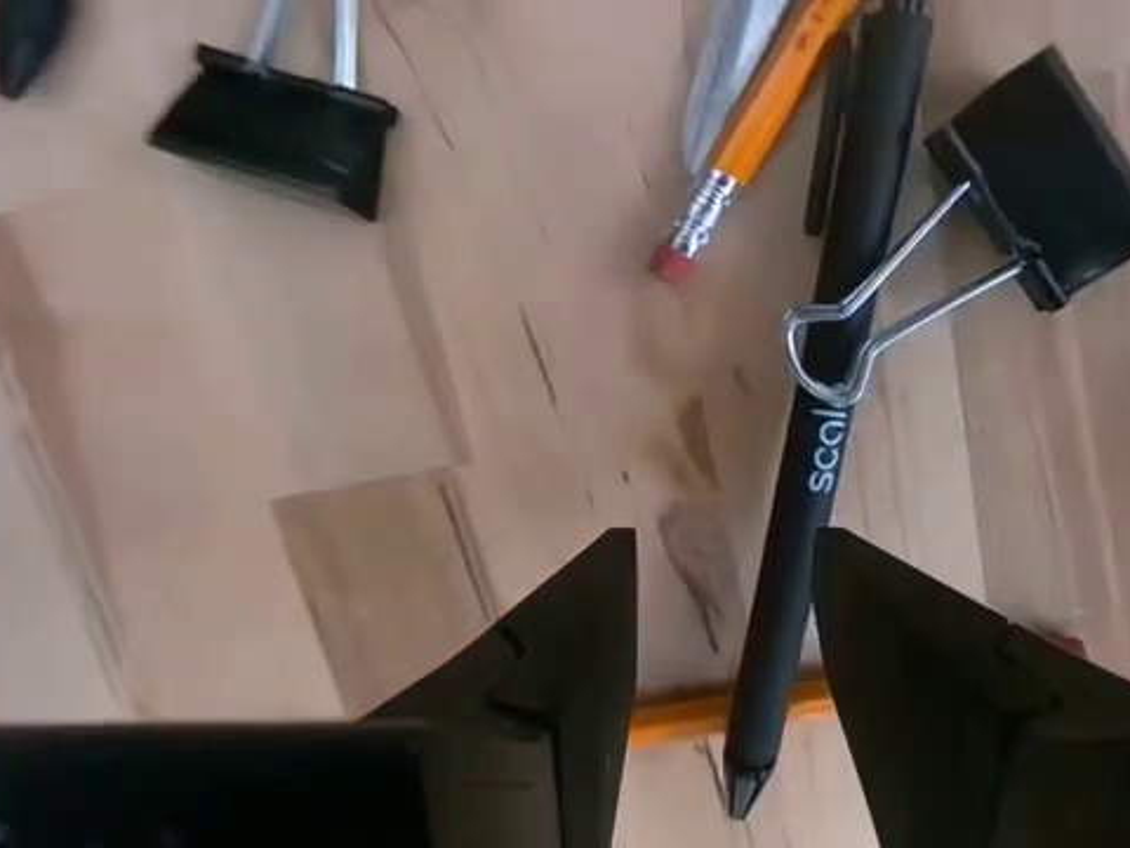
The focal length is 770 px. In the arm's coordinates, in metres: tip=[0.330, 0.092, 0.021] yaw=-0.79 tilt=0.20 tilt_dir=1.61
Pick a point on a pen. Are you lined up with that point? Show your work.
Pen: at (822, 448)
Going straight down, the gripper lands at: (747, 493)
Offset right in the image ≈ 0.013 m
Offset up in the image ≈ 0.011 m
Image right, in the arm's axes = (cos(yaw), sin(yaw)) = (cos(-0.79), sin(-0.79)) = (0.704, -0.710)
Image up, in the arm's axes = (-sin(yaw), cos(yaw)) = (0.710, 0.704)
Move = offset right × image right + offset up × image up = 0.013 × (0.704, -0.710) + 0.011 × (0.710, 0.704) = (0.017, -0.001) m
Target = tip + move = (0.330, 0.092) + (0.017, -0.001) = (0.347, 0.091) m
Length of the move = √(0.017² + (-0.001)²) = 0.017 m
Lined up (within 0.02 m)? 0.017 < 0.02, so yes
